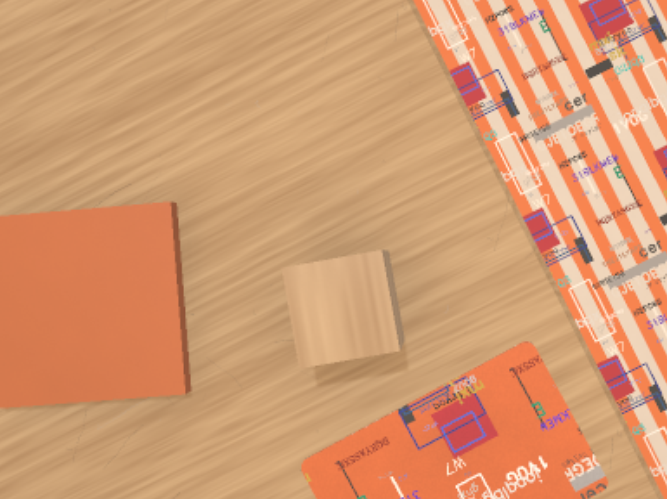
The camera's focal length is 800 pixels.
- the tile near (x=87, y=305) z distance from camera: 267 millimetres
- the cube near (x=343, y=309) z distance from camera: 231 millimetres
- 3D dist the cube near (x=343, y=309) to pixel (x=461, y=394): 54 millimetres
- the card near (x=454, y=473) z-depth: 255 millimetres
- pixel (x=305, y=458) distance from lens: 263 millimetres
